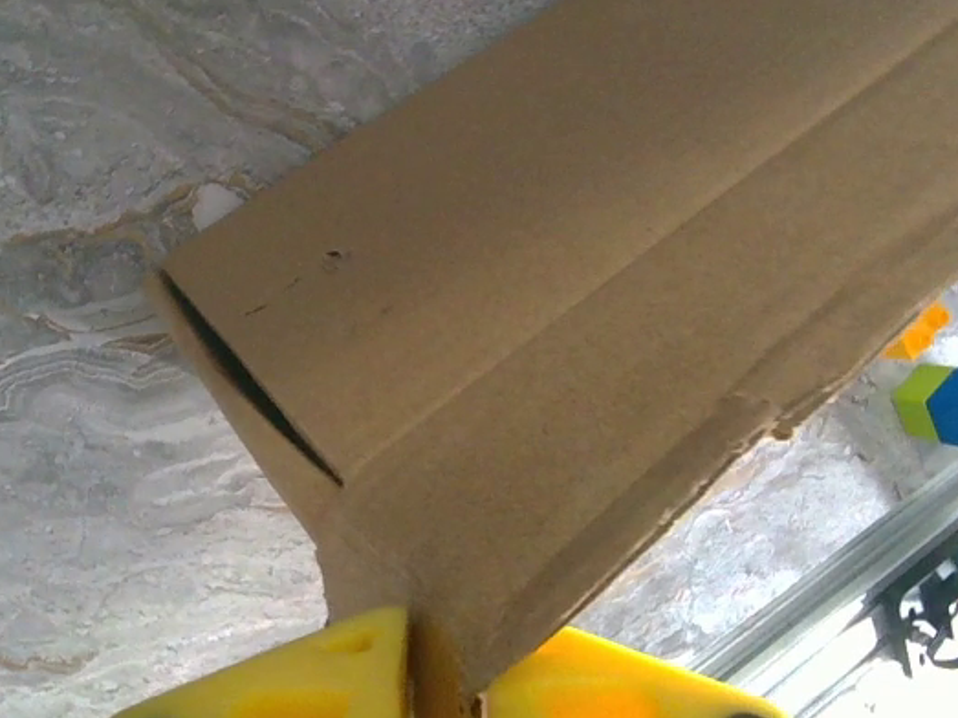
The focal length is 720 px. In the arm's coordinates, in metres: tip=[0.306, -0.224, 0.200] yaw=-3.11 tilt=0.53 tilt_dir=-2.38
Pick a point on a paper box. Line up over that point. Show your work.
Paper box: at (605, 246)
Going straight down, the gripper lands at: (440, 645)
Error right in the image ≈ 0.040 m
Error up in the image ≈ 0.053 m
Image right, in the arm's axes = (cos(yaw), sin(yaw)) = (cos(-3.11), sin(-3.11)) = (-1.000, -0.032)
Image up, in the arm's axes = (-sin(yaw), cos(yaw)) = (0.032, -1.000)
Move = error right * image right + error up * image up = 0.040 * (-1.000, -0.032) + 0.053 * (0.032, -1.000) = (-0.038, -0.054) m
Goal = tip + move = (0.306, -0.224) + (-0.038, -0.054) = (0.268, -0.278) m
Distance to move = sqrt((-0.038)^2 + (-0.054)^2) = 0.066 m
Already lined up (within 0.02 m)? 0.066 >= 0.02, so no
